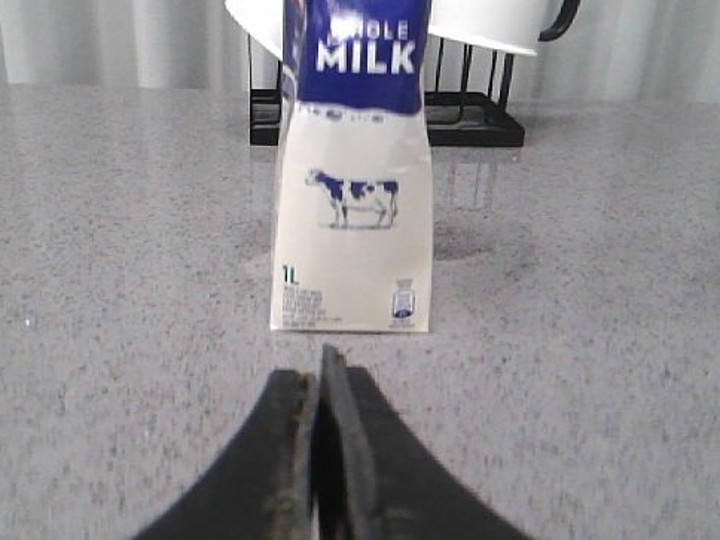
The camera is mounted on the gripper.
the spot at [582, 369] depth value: 32.8 centimetres
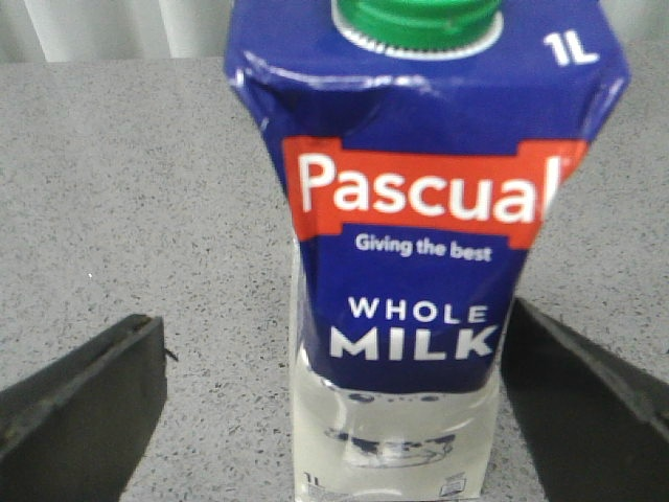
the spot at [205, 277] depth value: 30.9 centimetres
